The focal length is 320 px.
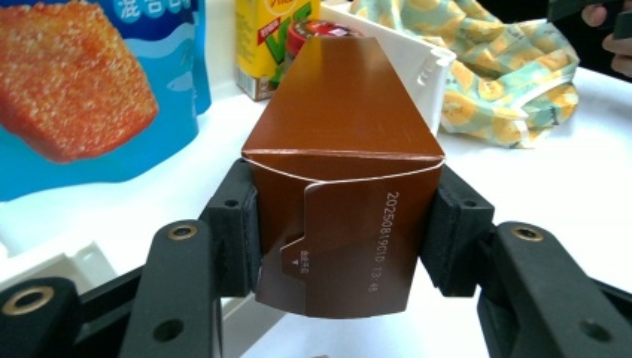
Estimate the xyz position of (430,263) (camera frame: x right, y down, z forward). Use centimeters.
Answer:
(3.1, 2.3, 8.8)

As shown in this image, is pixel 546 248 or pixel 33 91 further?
pixel 33 91

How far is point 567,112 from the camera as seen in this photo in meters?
0.33

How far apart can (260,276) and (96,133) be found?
0.501 feet

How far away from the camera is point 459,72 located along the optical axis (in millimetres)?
302

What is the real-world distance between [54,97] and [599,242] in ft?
1.17

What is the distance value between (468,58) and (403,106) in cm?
38.6

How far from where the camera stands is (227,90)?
12.54 inches

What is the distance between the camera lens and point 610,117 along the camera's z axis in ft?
1.31

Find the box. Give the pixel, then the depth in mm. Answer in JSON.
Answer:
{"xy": [343, 149], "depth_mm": 80}

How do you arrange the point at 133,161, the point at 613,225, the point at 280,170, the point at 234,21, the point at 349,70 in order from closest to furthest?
the point at 280,170 → the point at 349,70 → the point at 133,161 → the point at 613,225 → the point at 234,21

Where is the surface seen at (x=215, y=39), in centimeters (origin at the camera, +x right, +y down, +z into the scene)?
(-9.1, -12.6, 29.2)

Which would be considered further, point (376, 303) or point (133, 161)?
point (133, 161)

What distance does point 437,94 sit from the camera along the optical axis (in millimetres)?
237

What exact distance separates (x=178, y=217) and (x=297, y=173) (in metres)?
0.14

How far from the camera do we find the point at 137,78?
188mm

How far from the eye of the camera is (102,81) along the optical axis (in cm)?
17.3

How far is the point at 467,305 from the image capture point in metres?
0.18
